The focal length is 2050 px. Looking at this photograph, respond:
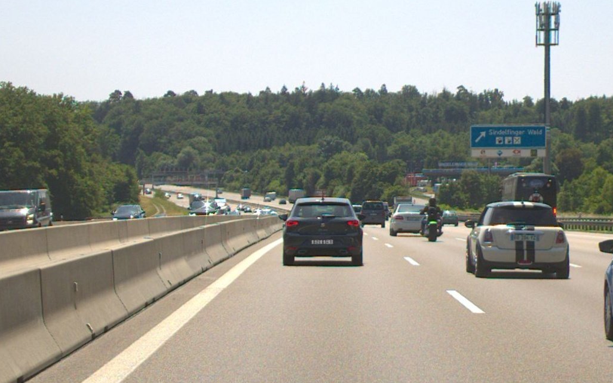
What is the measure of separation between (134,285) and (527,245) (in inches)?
501

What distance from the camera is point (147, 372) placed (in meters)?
17.0

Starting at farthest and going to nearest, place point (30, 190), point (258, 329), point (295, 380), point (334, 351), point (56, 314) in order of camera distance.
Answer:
point (30, 190) > point (258, 329) > point (334, 351) > point (56, 314) > point (295, 380)

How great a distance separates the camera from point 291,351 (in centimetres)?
1928

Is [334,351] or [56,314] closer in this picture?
[56,314]

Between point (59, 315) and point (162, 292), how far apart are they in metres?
8.64

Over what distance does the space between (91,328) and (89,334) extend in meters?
0.37

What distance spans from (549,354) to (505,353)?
1.50ft

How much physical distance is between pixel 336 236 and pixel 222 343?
837 inches

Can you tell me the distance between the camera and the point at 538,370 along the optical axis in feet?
56.6

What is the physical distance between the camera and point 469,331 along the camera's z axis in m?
22.1

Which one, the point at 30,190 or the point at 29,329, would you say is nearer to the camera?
the point at 29,329

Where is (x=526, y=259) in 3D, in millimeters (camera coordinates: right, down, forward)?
(3838, 1180, 35567)

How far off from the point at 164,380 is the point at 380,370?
6.54 ft

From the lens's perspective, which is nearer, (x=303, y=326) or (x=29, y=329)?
(x=29, y=329)

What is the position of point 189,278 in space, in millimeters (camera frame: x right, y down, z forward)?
(-1770, 1313, 31035)

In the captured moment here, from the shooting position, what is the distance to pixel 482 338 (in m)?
20.9

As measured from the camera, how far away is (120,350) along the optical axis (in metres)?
19.2

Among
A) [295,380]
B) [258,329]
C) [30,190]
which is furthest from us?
[30,190]

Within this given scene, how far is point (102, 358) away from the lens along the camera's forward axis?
60.5 feet

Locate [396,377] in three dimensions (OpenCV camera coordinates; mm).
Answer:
(729, 1490, 16534)

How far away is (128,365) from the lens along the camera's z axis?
1762 cm

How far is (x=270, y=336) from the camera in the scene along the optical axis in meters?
21.1
